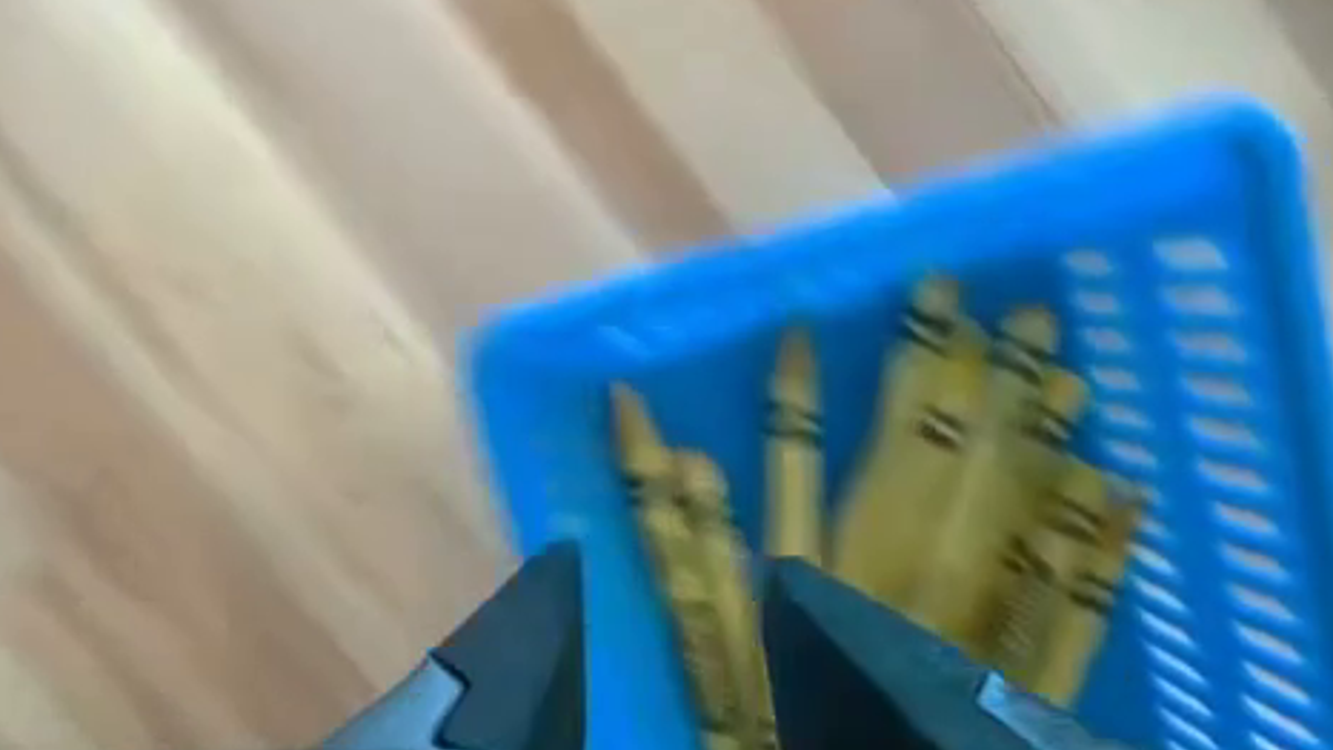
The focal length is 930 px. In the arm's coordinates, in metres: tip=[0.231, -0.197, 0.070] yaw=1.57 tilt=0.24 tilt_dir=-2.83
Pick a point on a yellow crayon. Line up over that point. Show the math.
Yellow crayon: at (645, 459)
Going straight down, the gripper lands at: (692, 483)
Offset right in the image: about -0.009 m
Offset up in the image: about 0.005 m
Image right, in the arm's axes = (cos(yaw), sin(yaw)) = (cos(1.57), sin(1.57)) = (0.001, 1.000)
Image up, in the arm's axes = (-sin(yaw), cos(yaw)) = (-1.000, 0.001)
Move = offset right * image right + offset up * image up = -0.009 * (0.001, 1.000) + 0.005 * (-1.000, 0.001) = (-0.005, -0.009) m
New position = tip + move = (0.231, -0.197) + (-0.005, -0.009) = (0.226, -0.206) m
Distance to move = sqrt((-0.005)^2 + (-0.009)^2) = 0.010 m
Already lined up (within 0.02 m)? 0.010 < 0.02, so yes
